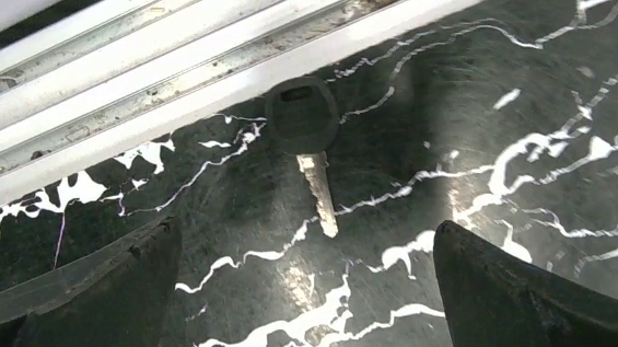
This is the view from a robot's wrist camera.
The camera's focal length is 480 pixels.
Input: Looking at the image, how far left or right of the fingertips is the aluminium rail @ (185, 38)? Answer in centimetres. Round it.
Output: 5 to the left
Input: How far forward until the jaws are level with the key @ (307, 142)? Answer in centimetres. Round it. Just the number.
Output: 4
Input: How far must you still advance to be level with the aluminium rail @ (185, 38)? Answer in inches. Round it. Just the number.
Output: 3
